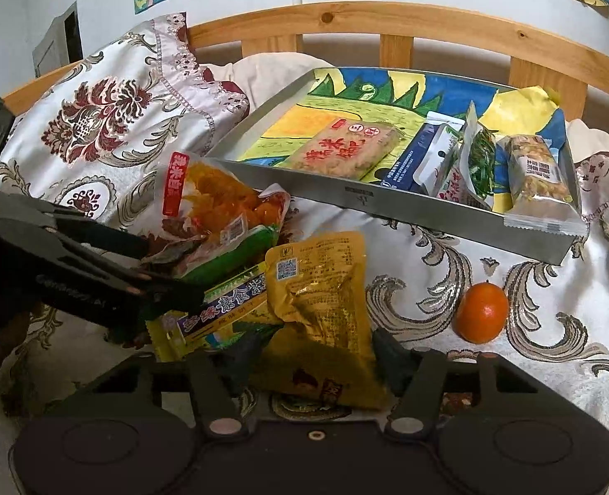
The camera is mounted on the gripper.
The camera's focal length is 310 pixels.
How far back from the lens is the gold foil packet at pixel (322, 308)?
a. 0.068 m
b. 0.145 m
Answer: b
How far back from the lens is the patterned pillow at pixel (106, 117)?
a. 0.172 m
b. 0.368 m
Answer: b
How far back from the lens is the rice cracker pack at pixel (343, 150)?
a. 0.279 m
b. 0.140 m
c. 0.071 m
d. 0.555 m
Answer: a
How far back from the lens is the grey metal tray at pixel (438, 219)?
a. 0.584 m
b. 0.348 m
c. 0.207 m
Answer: c
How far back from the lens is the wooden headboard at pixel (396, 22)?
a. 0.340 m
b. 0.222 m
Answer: a
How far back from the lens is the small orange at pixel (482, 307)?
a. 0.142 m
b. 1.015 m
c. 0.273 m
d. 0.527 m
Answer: a
